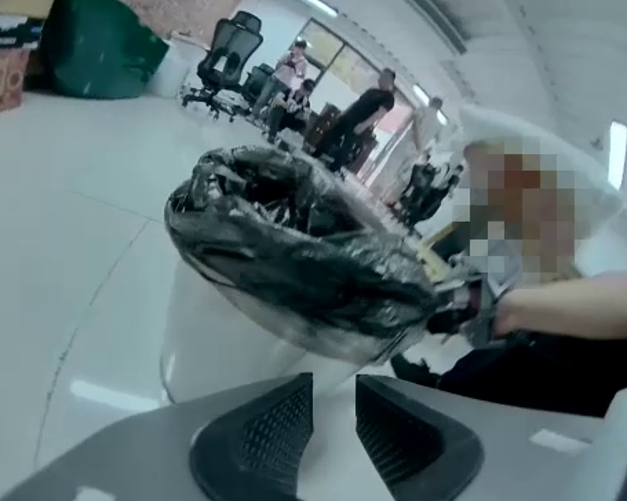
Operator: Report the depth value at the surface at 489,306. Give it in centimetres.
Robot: About 21.6 centimetres from the camera.
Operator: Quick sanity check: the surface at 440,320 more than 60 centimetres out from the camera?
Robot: no
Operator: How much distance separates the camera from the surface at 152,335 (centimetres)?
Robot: The surface at 152,335 sits about 28.3 centimetres away.
